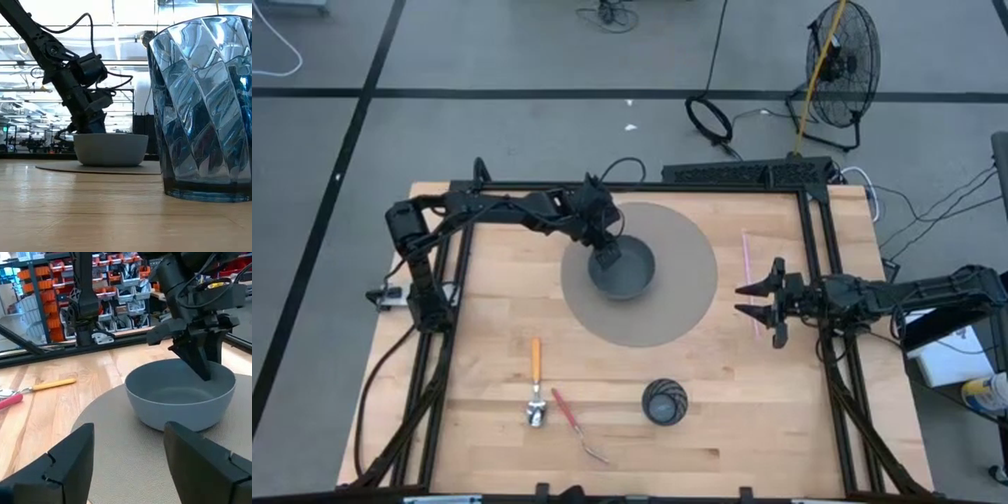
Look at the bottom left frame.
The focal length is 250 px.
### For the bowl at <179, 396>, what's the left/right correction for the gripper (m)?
right 0.121 m

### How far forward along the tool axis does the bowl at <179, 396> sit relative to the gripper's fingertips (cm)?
30.2 cm

